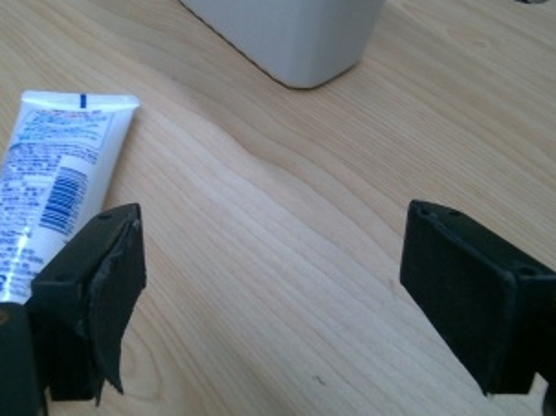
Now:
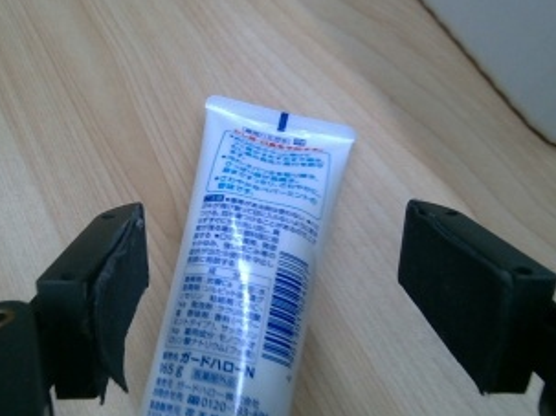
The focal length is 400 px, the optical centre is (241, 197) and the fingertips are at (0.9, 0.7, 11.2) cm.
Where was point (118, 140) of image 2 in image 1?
out of view
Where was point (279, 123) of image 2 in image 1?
[81, 102]
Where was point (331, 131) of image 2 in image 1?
[120, 101]
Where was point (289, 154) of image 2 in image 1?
[84, 119]
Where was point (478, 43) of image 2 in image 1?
[232, 32]
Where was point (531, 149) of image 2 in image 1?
[276, 93]
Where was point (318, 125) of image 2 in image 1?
[110, 99]
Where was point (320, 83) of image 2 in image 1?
[118, 75]
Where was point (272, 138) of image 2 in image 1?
[75, 112]
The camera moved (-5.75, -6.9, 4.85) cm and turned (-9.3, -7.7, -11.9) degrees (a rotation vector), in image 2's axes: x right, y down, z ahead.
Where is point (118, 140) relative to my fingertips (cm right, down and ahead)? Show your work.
Same point in image 1: out of view, so can't triangulate
Depth ~ 16.5 cm
Right of the camera = (x - centre x) * depth / focal length = (118 - 241) * 16.5 / 400 = -5.1 cm
Down from the camera = (y - centre y) * depth / focal length = (140 - 197) * 16.5 / 400 = -2.4 cm
From the fingertips = (right, down, depth) - fingertips = (-5.1, -2.4, 16.5) - (0.9, 0.7, 11.2) = (-6.0, -3.1, 5.3) cm
Between the fingers? no
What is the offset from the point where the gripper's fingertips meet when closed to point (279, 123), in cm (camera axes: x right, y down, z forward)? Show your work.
Same point in image 1: (81, 102)
Lens distortion: small
With the camera's turn undone = (81, 102) rotated by (9.3, 7.7, 11.9) degrees = (163, 9)
Parallax in x = 163 - 279 = -116 px
Pixels from centre = 163 - 241 = -78 px
Depth = (focal length * move right - pixels from centre * move ahead) / parallax = (400 * (-5.75) - (-78) * 4.85) / (-116) = (-2300 - (-378.3)) / (-116) = -1921.7 / (-116) = 16.6 cm
Right of the camera = (x - centre x) * depth / focal length = (279 - 241) * 16.6 / 400 = 1.6 cm
Down from the camera = (y - centre y) * depth / focal length = (123 - 197) * 16.6 / 400 = -3.1 cm
From the fingertips = (right, down, depth) - fingertips = (1.6, -3.1, 16.6) - (0.9, 0.7, 11.2) = (0.7, -3.8, 5.4) cm
Between the fingers? no
